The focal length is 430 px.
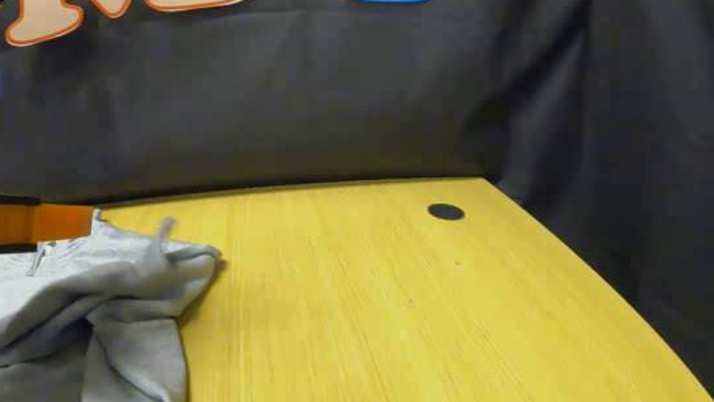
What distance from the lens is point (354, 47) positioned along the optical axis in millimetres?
622

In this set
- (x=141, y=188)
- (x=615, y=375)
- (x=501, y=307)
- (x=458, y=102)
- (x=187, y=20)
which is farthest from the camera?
(x=458, y=102)

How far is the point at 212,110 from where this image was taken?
0.60 meters

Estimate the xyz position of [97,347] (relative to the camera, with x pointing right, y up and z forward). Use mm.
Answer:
(-223, -136, 289)

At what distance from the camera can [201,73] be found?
0.58 m

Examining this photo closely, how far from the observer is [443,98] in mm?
692

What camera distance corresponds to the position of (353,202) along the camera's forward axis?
0.65m

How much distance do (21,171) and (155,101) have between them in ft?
0.90

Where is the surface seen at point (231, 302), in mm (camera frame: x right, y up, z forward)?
(-128, -116, 404)

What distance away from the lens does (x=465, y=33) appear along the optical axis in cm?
65.4

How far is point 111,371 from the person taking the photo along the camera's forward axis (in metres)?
0.27

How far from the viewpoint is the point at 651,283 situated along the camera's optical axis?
2.148 ft

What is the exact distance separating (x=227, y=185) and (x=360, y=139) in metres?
0.24

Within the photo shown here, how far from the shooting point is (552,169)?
0.80 metres

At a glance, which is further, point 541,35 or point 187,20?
point 541,35

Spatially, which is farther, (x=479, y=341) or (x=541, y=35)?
(x=541, y=35)

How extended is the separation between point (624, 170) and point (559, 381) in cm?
57.9

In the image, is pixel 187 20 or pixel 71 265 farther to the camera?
pixel 187 20

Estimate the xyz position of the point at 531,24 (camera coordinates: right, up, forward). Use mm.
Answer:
(330, 386, 673)

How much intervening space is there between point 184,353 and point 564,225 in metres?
0.81

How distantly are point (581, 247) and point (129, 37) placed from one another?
953 mm

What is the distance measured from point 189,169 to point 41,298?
15.33 inches

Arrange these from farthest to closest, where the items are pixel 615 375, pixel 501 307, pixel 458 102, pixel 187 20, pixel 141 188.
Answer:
pixel 458 102 > pixel 141 188 > pixel 187 20 > pixel 501 307 > pixel 615 375
